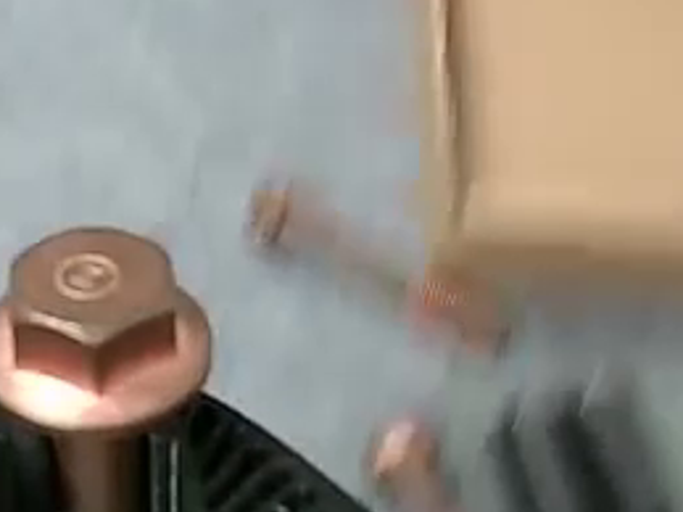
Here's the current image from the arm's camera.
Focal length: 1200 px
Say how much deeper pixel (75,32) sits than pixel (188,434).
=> 23.4 cm
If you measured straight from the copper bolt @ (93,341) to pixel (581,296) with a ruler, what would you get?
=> 23.8 cm
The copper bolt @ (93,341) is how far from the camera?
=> 10.8 cm
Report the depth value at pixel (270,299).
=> 31.7 cm
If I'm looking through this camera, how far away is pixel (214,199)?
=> 33.0 cm
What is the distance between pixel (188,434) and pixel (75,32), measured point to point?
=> 25.8 cm
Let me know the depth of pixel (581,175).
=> 34.8 cm
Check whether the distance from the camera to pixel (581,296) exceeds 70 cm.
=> No
